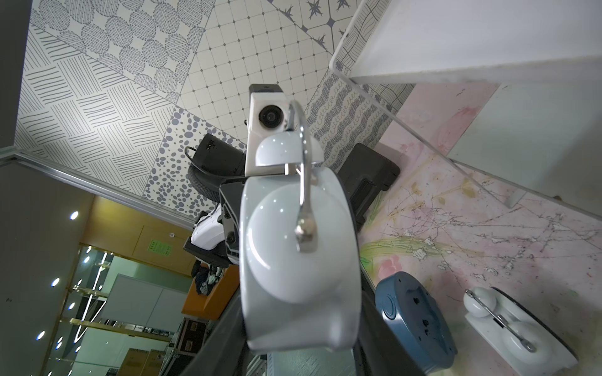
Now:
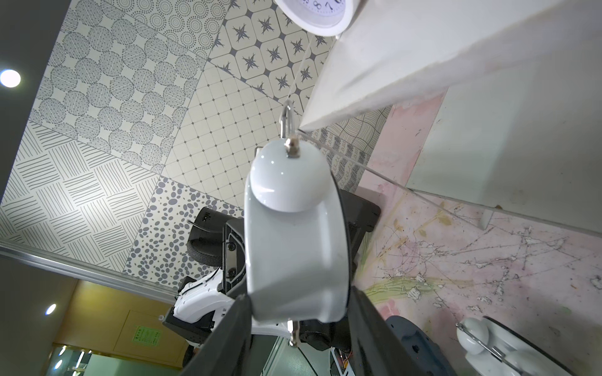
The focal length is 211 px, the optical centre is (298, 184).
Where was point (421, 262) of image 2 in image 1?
[434, 227]
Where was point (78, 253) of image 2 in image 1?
[100, 174]
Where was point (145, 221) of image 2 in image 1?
[161, 151]
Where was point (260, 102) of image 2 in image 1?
[287, 32]
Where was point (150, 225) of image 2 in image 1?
[166, 155]
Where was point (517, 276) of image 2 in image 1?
[532, 256]
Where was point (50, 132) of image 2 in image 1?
[55, 41]
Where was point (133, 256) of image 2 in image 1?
[152, 182]
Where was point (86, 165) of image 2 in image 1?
[98, 84]
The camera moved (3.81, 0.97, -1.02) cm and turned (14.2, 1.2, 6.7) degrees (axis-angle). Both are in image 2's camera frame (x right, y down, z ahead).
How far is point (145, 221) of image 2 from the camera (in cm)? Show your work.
Same point in image 1: (161, 151)
Lens distortion: small
With the camera's turn undone = (161, 151) rotated by (-14.2, -1.2, -6.7) degrees = (155, 220)
Shift in x = 155 - 145 = 10 px
Pixels from centre = 155 - 298 = -143 px
Depth = (focal length * move right - pixels from centre * move ahead) / shift = (211 * 3.81 - (-143) * (-1.02)) / 10 = (803.91 - 145.86) / 10 = 658.05 / 10 = 65.8 cm
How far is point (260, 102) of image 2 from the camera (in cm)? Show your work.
Same point in image 1: (287, 32)
Lens distortion: small, but non-square pixels can throw off triangulation
Depth by eye ≈ 67.2 cm
